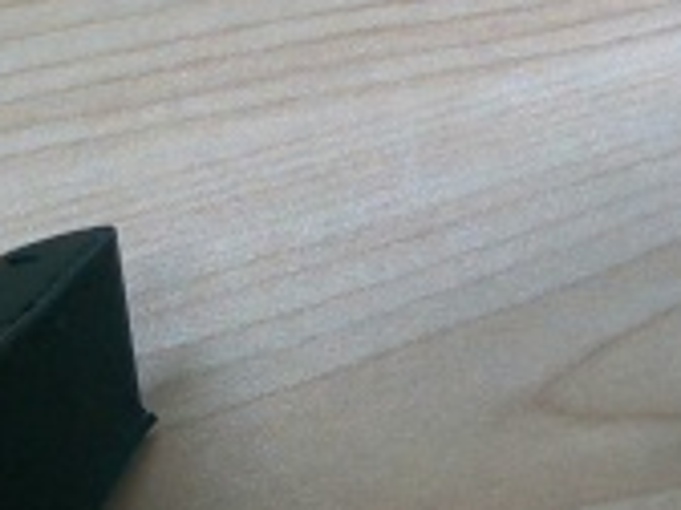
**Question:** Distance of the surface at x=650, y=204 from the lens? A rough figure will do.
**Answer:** 4 in

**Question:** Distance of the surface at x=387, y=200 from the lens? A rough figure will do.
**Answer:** 4 in

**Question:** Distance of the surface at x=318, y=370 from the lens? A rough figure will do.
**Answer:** 4 in

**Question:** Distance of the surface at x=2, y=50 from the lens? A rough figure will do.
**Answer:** 5 in

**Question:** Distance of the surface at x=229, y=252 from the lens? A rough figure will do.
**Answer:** 4 in

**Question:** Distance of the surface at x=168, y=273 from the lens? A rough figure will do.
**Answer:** 4 in

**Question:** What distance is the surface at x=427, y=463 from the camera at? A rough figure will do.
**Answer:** 4 in

